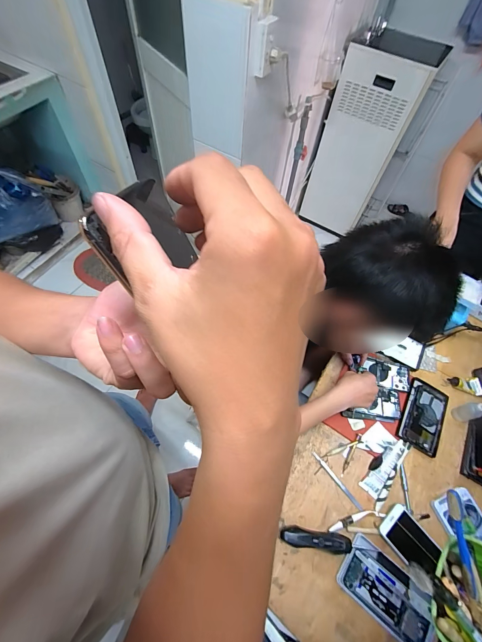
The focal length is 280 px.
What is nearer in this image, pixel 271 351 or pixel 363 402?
pixel 271 351

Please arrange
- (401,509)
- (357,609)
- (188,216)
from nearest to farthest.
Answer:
(188,216)
(357,609)
(401,509)

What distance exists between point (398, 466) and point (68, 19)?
5.908ft

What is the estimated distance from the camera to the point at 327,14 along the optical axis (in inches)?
41.60

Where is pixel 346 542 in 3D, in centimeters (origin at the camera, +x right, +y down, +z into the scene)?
(20.7, 43.6, 56.0)

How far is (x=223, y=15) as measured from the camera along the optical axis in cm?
75.9

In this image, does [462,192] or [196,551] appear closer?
[196,551]

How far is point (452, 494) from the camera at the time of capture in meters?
0.302

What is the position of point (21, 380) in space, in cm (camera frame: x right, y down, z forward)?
(-20.8, 5.7, 27.1)

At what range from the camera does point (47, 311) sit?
272 mm

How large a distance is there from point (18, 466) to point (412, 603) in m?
0.695

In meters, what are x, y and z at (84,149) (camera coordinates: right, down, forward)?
(-0.760, -0.831, 1.380)

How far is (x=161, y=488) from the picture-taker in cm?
50.9

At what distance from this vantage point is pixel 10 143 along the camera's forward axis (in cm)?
149.7

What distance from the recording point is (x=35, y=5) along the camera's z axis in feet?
3.476

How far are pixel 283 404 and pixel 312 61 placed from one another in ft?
4.890

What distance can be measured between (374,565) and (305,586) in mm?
140

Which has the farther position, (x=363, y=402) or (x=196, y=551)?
(x=363, y=402)

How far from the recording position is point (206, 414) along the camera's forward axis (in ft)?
0.408

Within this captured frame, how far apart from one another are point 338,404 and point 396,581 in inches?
12.94

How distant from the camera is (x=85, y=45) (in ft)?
3.627

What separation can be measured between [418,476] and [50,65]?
193.6 centimetres

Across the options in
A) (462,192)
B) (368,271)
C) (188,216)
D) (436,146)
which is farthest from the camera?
(436,146)
